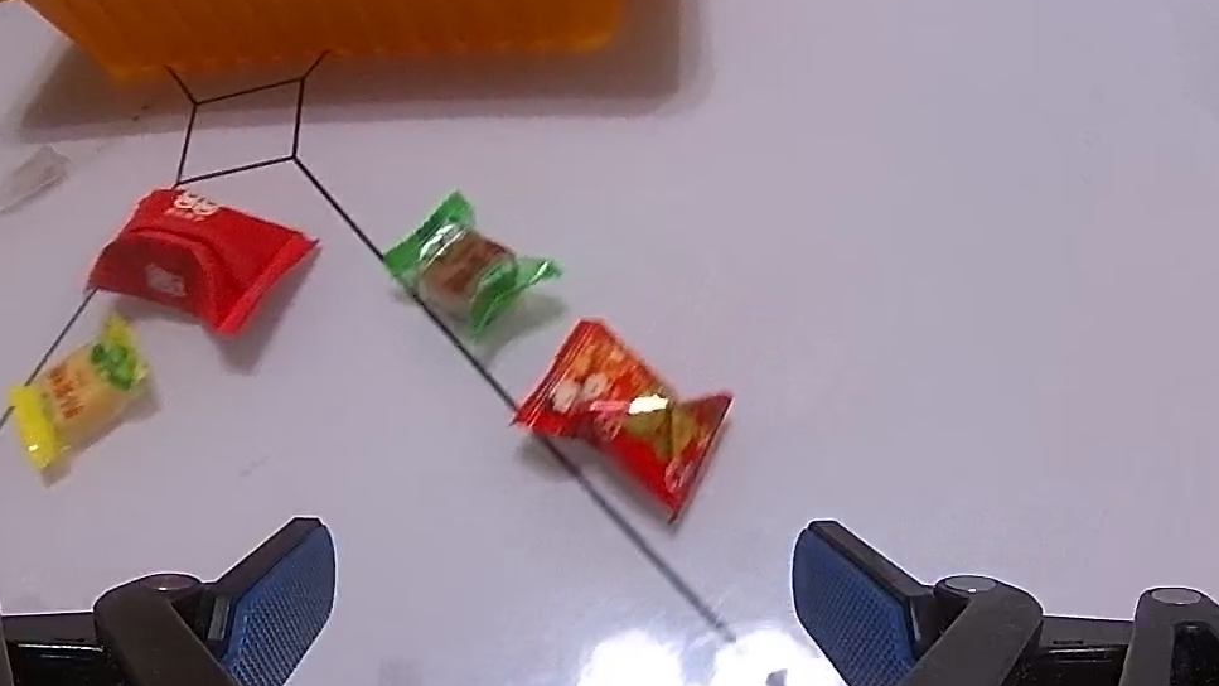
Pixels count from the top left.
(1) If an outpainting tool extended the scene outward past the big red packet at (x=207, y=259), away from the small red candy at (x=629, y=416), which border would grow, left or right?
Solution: left
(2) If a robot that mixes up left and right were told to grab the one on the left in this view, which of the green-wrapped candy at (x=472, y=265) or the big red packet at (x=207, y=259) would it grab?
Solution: the green-wrapped candy
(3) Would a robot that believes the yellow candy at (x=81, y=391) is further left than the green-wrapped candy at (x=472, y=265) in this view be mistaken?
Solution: no
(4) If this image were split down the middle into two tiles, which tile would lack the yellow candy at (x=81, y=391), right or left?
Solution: right
